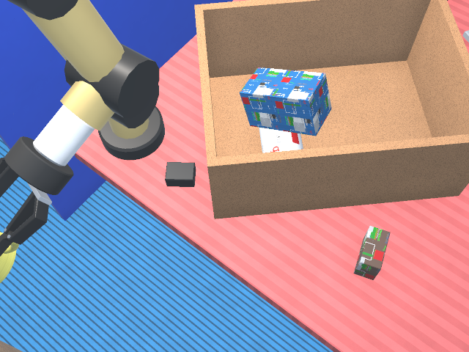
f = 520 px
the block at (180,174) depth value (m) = 0.850
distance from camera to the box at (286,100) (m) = 0.758
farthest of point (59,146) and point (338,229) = point (338,229)
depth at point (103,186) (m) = 1.738
